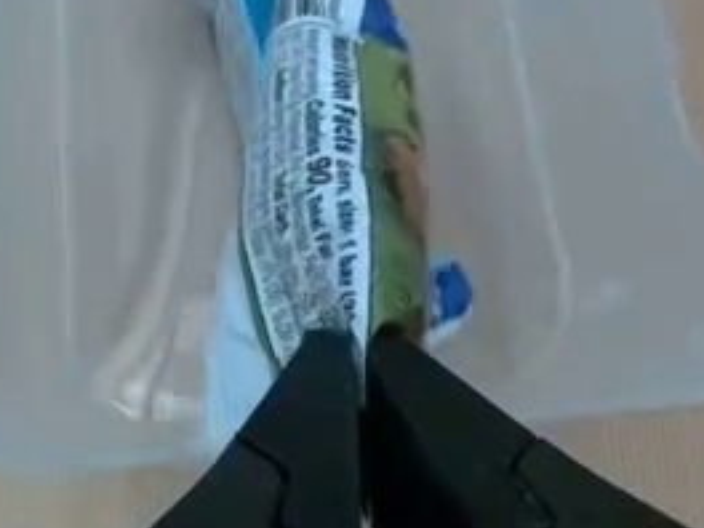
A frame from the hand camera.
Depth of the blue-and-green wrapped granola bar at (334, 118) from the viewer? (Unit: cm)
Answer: approximately 12.7 cm
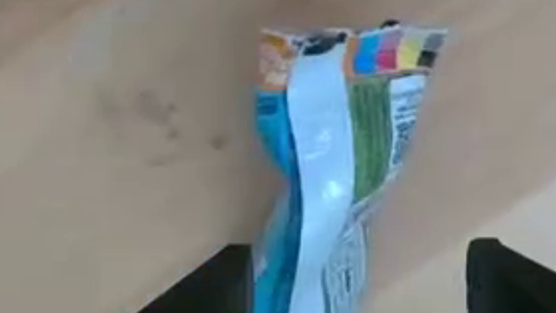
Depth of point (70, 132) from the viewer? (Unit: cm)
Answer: approximately 15.9 cm
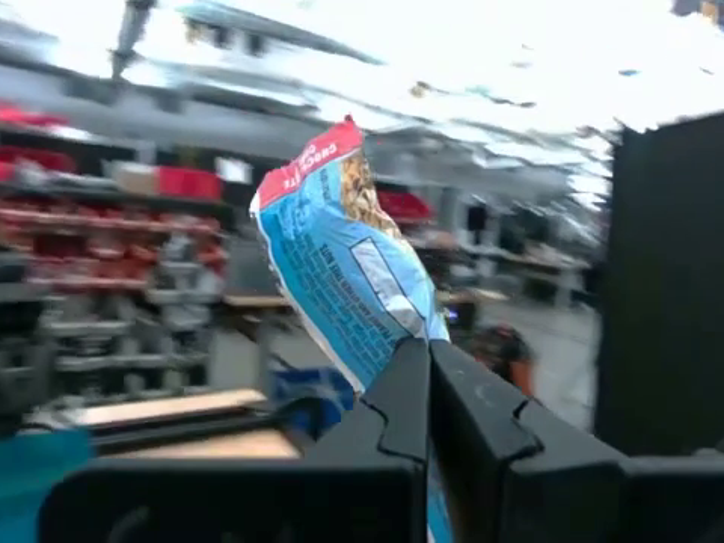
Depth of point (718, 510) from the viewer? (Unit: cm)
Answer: approximately 3.5 cm
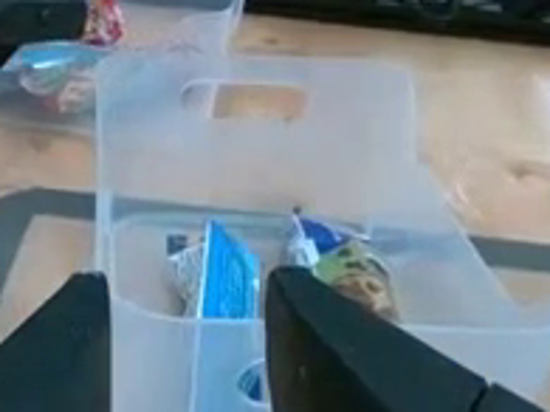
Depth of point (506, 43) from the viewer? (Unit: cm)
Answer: approximately 73.9 cm
